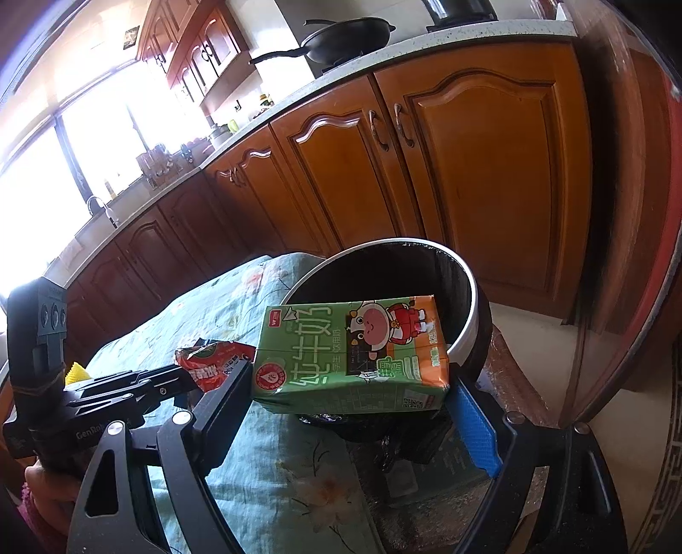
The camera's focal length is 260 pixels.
How far is the green milk carton at pixel [352, 352] from where the picture was taken? Answer in a sentence. Answer: The green milk carton at pixel [352, 352] sits 109 mm from the camera.
How much farther than the spot at pixel [498, 422] is the spot at pixel [536, 114] from the camera? Answer in a sentence. Answer: The range offset of the spot at pixel [536, 114] beyond the spot at pixel [498, 422] is 234 mm.
Find the depth of the spot at pixel [367, 264]. Answer in a sentence. Answer: The spot at pixel [367, 264] has a depth from the camera of 320 mm.
In terms of depth, which comes first from the camera: the spot at pixel [168, 212] or the spot at pixel [370, 354]? Answer in a sentence. Answer: Weighing the spot at pixel [168, 212] against the spot at pixel [370, 354] for camera distance, the nearer is the spot at pixel [370, 354].
